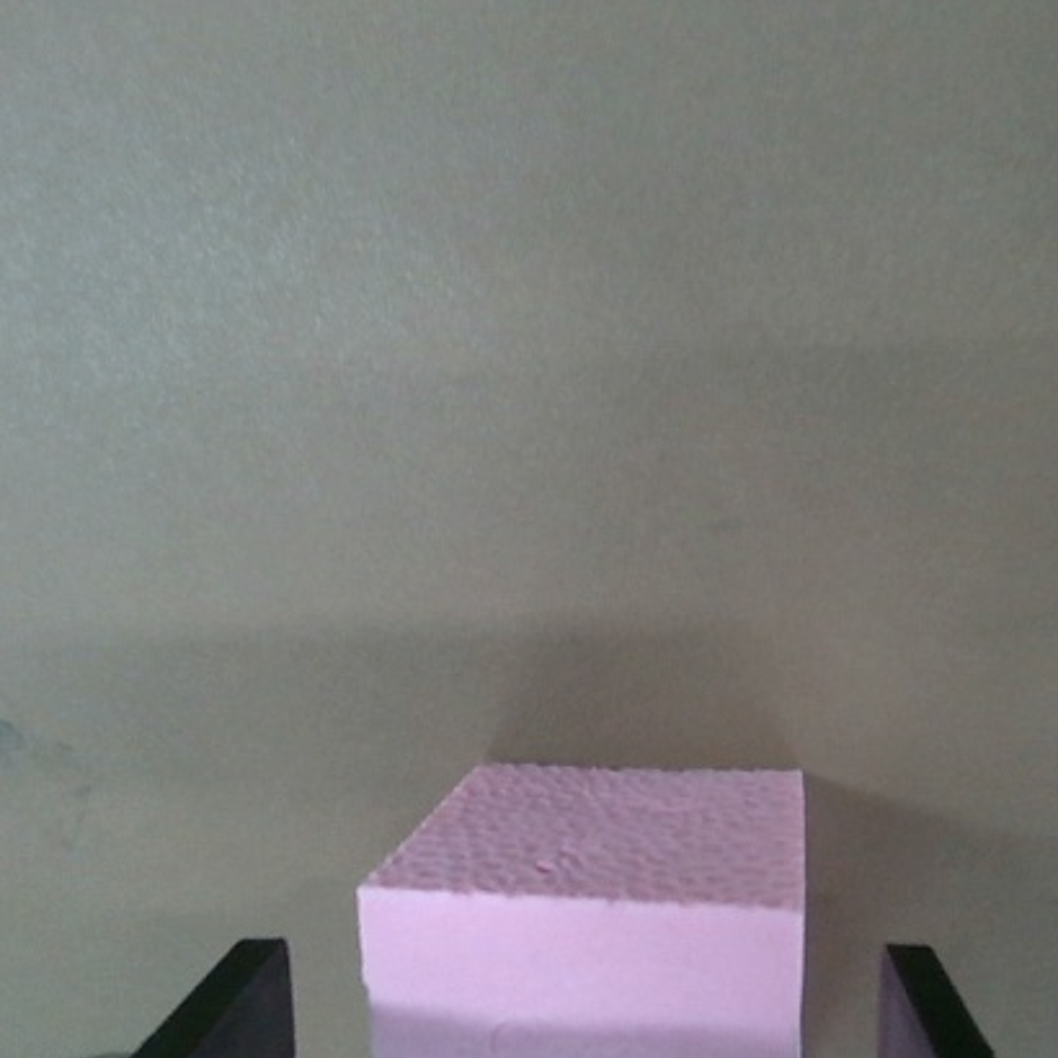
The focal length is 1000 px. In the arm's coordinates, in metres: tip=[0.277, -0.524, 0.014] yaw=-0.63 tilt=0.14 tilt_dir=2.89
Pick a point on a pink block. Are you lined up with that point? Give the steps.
Pink block: pixel (587, 1015)
Where the gripper would land: (585, 1000)
Error right in the picture ≈ 0.008 m
Error up in the picture ≈ 0.019 m
Picture right, in the arm's axes = (cos(yaw), sin(yaw)) = (cos(-0.63), sin(-0.63)) = (0.808, -0.589)
Picture up, in the arm's axes = (-sin(yaw), cos(yaw)) = (0.589, 0.808)
Move = error right * picture right + error up * picture up = 0.008 * (0.808, -0.589) + 0.019 * (0.589, 0.808) = (0.018, 0.011) m
Target = tip + move = (0.277, -0.524) + (0.018, 0.011) = (0.295, -0.513) m
Length of the move = sqrt(0.018^2 + 0.011^2) = 0.021 m
Lined up (within 0.02 m)? 0.021 >= 0.02, so no
